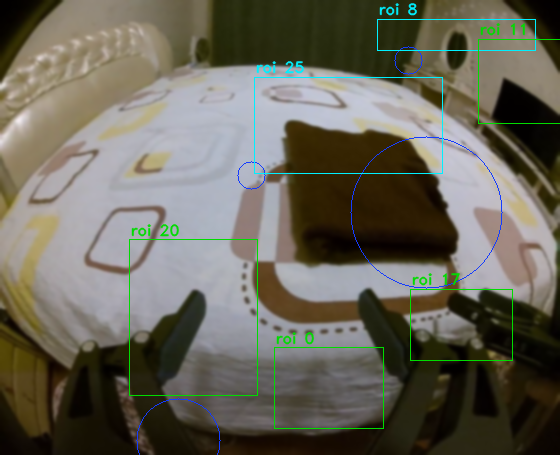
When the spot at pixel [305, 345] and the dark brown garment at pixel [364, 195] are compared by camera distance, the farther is the dark brown garment at pixel [364, 195].
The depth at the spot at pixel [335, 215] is 0.18 m.
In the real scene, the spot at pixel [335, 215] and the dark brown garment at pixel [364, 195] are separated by 0.04 m, point to point.
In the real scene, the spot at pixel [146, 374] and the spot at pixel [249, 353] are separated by 0.10 m, point to point.
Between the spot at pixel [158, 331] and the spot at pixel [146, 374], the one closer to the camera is the spot at pixel [146, 374].
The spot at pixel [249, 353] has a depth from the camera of 0.13 m.
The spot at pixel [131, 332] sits 0.13 m from the camera.
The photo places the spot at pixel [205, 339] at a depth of 0.14 m.
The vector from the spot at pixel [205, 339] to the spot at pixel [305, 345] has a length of 0.07 m.
